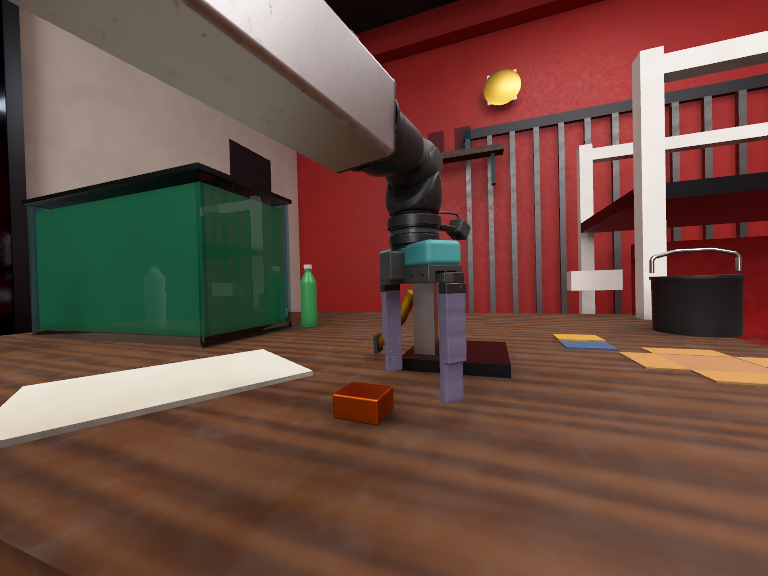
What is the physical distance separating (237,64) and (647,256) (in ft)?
4.702

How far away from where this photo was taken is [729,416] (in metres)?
0.338

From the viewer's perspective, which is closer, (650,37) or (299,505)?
(299,505)

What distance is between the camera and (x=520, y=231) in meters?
3.160

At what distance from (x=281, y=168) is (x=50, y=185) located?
2275 millimetres

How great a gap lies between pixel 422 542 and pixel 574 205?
3.506m

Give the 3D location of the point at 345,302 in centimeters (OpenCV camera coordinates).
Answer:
(-49.1, 18.5, 386.1)

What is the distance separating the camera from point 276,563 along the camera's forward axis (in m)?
0.173

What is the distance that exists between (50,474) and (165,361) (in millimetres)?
448

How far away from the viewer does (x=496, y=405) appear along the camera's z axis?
385 millimetres

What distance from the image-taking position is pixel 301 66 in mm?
193

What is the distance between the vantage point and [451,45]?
335.7cm

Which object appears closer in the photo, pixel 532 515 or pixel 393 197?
pixel 532 515

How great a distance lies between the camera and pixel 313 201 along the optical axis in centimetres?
398.9

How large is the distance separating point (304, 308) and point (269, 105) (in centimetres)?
96.9

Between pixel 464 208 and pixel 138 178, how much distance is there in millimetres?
2993

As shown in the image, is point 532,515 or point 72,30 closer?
point 72,30

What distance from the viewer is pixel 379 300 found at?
3705mm

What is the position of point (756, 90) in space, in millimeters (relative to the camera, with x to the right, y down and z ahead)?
(3120, -1654, 2534)

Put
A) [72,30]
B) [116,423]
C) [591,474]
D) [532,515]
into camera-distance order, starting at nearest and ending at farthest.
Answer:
1. [72,30]
2. [532,515]
3. [591,474]
4. [116,423]

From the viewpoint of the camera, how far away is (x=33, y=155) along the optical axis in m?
1.716

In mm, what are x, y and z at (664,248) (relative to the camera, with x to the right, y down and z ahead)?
(1032, -145, 1113)

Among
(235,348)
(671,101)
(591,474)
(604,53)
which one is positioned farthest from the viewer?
(604,53)
